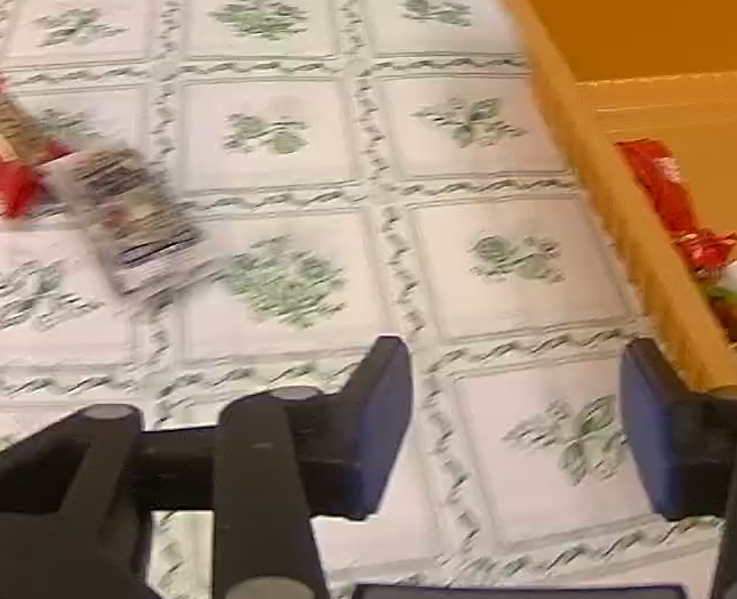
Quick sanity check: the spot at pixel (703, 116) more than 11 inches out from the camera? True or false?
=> true
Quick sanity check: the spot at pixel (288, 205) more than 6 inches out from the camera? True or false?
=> true
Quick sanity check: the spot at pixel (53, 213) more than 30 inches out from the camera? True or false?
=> false
